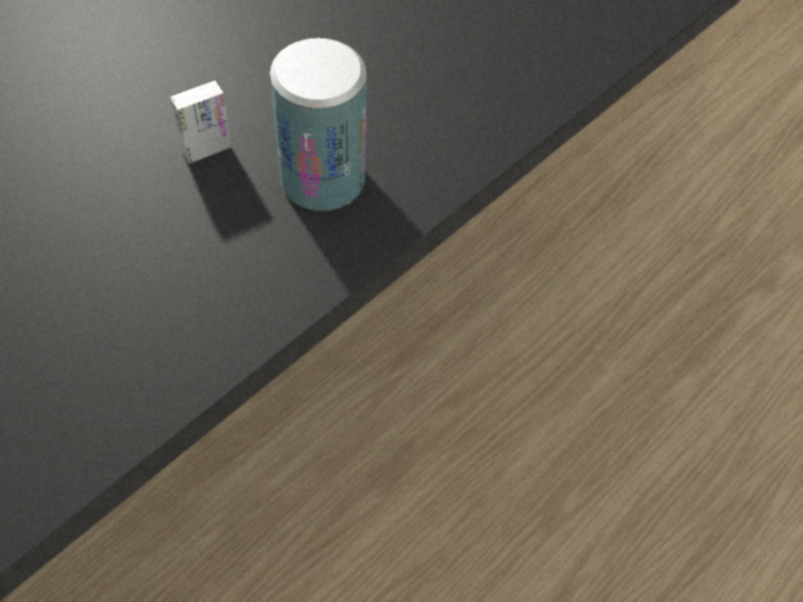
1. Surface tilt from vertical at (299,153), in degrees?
0
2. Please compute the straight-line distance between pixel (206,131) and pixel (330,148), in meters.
0.12
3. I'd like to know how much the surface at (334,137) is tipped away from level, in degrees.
90
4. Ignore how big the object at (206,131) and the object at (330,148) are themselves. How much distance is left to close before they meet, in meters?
0.05
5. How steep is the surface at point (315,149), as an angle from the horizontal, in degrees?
90
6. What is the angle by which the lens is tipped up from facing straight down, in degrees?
32
